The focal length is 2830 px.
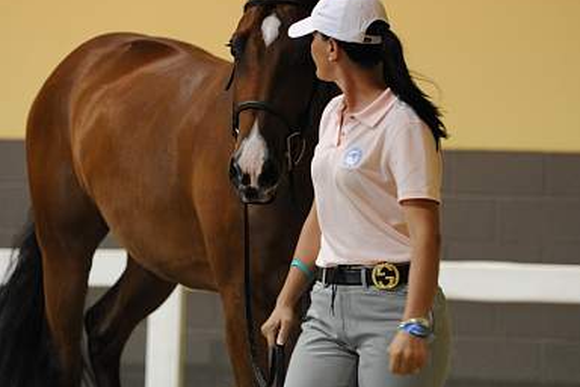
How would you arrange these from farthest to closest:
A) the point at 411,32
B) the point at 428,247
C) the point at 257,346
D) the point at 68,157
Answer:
the point at 411,32 → the point at 68,157 → the point at 257,346 → the point at 428,247

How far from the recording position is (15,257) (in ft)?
35.6

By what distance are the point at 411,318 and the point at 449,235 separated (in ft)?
24.9

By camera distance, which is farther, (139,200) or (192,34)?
(192,34)

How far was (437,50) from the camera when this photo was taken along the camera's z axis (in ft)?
42.3

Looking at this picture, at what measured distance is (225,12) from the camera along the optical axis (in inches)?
516

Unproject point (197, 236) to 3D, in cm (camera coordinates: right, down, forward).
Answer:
(-29, 13, 880)

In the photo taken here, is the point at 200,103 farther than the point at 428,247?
Yes

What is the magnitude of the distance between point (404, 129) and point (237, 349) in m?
2.57

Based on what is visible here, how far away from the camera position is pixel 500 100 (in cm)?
1285

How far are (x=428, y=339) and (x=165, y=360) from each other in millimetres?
6921

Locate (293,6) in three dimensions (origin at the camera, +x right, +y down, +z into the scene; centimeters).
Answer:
(1, -50, 762)

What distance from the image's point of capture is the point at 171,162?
894cm

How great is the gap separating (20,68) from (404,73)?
7525 mm

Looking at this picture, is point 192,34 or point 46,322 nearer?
point 46,322

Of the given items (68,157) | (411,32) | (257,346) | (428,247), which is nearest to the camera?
(428,247)

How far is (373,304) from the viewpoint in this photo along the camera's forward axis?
5.78m

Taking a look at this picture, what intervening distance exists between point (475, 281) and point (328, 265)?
607 centimetres

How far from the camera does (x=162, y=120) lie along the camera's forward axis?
9.16 meters

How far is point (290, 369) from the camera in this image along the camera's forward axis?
5.95 meters

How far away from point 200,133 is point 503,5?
14.7 ft

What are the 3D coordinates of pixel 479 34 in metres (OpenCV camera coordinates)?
(0.86, -0.73, 12.86)

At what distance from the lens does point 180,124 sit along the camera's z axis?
8.90 metres
